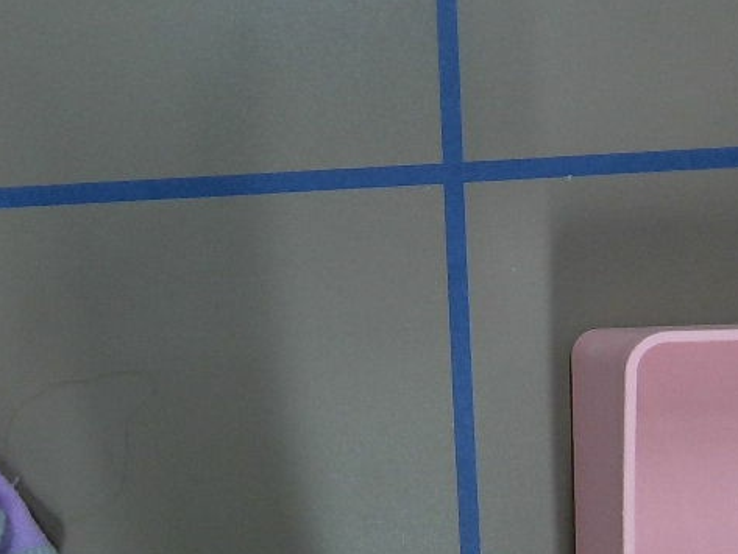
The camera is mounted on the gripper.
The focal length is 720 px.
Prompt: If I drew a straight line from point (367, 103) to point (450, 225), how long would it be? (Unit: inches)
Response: ~2.8 inches

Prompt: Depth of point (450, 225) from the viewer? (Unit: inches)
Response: ~14.1 inches

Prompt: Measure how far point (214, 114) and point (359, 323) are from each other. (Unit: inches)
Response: ~4.9 inches

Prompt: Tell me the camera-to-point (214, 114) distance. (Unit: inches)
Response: ~14.0 inches

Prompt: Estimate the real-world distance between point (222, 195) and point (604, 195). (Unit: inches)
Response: ~7.4 inches

